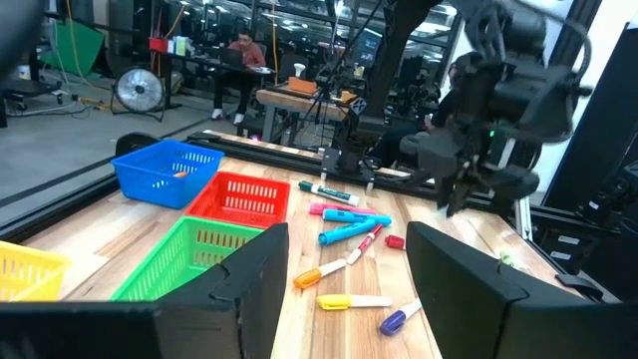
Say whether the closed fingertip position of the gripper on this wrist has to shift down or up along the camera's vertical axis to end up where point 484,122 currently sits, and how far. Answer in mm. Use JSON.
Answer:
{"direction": "up", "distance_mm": 91}

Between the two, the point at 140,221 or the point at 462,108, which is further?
the point at 140,221

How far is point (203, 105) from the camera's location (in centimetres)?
447.1

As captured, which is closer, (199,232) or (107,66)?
(199,232)

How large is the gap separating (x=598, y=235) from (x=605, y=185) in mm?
114

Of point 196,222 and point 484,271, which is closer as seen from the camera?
point 484,271

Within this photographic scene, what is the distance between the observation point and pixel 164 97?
12.081ft

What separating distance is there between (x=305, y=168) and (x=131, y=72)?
11.733ft

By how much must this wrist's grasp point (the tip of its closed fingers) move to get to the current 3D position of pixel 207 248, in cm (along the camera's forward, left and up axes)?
(24.8, 13.6, -5.4)

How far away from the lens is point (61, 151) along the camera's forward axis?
261.0cm

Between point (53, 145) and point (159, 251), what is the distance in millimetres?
3203

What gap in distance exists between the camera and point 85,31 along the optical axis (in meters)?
3.65

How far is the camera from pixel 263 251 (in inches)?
3.20

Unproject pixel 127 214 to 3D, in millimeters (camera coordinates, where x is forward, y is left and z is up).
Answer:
(438, 265, -44)

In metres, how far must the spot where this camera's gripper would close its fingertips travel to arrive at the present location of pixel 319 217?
0.44

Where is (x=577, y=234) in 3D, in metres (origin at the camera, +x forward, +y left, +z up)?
(0.729, -0.586, -0.119)

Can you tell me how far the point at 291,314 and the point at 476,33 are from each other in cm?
38.6

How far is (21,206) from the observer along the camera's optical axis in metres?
1.80

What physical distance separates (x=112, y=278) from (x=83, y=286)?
24 millimetres

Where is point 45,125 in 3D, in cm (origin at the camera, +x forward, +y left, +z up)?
(307.0, 265.1, 55.3)

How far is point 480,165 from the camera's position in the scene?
408 mm

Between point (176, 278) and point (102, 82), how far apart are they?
4981 millimetres

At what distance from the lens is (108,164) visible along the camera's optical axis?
8.405 ft

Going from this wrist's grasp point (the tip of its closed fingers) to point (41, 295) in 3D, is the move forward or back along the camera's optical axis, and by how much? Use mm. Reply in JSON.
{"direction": "forward", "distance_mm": 125}

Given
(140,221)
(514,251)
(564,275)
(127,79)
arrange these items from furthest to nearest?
(127,79)
(514,251)
(564,275)
(140,221)

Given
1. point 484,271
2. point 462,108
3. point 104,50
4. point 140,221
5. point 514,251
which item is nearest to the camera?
point 484,271

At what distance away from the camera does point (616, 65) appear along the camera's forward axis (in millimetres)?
2408
